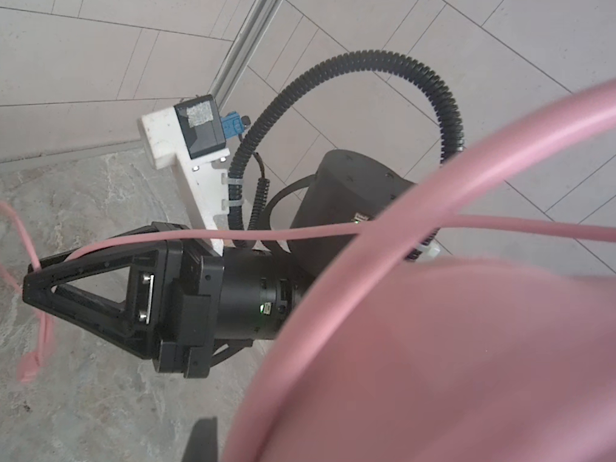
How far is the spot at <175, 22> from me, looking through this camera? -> 59.7 centimetres
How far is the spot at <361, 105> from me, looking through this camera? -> 73.8 centimetres
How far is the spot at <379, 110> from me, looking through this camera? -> 73.0 centimetres
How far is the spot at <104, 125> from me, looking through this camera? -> 62.8 centimetres
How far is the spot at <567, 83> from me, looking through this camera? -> 62.7 centimetres
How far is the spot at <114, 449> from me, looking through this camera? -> 36.8 centimetres
